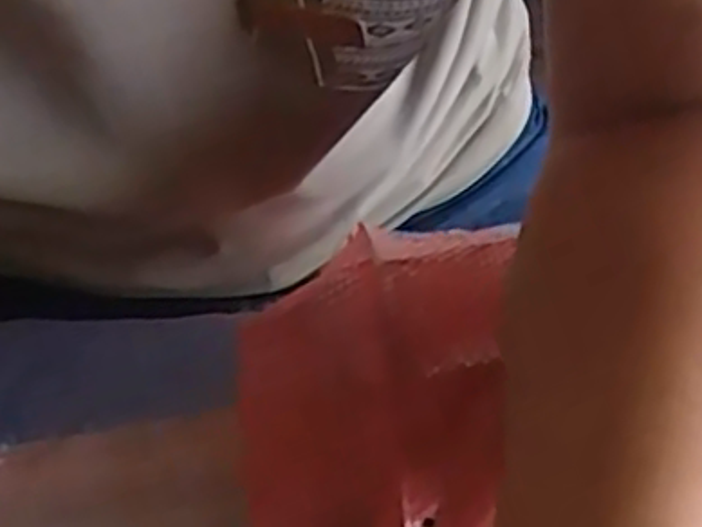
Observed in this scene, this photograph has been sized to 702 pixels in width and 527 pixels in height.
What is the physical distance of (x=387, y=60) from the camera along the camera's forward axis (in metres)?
0.307

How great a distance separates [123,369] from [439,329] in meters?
0.107

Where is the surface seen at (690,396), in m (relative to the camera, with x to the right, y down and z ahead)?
(0.075, 0.029, 0.218)

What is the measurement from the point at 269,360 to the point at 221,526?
2.18 inches

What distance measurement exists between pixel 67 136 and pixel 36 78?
0.028 meters

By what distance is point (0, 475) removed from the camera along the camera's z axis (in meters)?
0.317

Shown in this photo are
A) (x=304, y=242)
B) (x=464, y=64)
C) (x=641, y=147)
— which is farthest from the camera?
(x=464, y=64)

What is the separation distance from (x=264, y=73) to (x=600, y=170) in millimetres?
107

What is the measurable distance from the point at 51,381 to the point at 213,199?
0.085 m

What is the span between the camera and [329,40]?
300 millimetres

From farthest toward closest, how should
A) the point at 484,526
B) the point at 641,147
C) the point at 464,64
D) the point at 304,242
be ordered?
the point at 464,64, the point at 304,242, the point at 484,526, the point at 641,147

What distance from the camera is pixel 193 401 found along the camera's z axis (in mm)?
324

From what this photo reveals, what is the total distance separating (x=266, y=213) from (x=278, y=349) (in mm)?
96

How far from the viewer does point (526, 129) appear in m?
0.526

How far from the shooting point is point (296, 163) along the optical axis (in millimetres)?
361

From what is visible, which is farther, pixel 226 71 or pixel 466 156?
pixel 466 156

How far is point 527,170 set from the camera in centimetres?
51.4

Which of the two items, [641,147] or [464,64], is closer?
[641,147]

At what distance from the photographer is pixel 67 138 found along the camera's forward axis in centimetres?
32.4

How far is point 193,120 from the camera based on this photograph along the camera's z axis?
330 millimetres

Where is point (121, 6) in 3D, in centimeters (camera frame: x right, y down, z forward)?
(-5.9, -6.6, 27.2)

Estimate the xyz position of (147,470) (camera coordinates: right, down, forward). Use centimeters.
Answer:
(-6.3, 6.4, 31.3)
